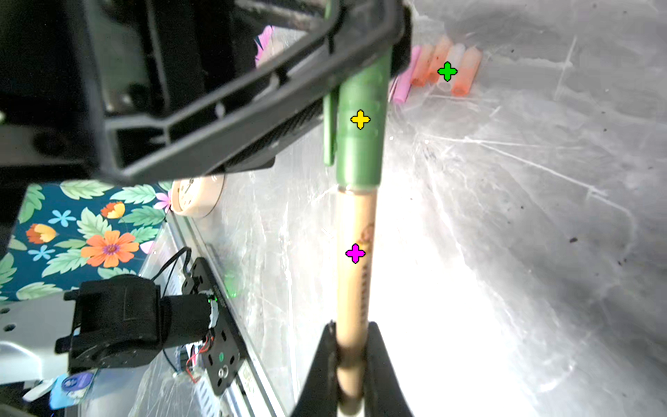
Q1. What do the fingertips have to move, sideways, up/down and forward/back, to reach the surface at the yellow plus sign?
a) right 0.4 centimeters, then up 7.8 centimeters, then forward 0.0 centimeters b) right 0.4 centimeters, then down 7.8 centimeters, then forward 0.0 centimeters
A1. a

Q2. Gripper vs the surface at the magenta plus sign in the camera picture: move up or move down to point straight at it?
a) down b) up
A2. b

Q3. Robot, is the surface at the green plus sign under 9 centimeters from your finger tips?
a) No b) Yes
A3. a

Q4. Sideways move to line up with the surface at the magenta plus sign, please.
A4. Right 0.3 centimeters.

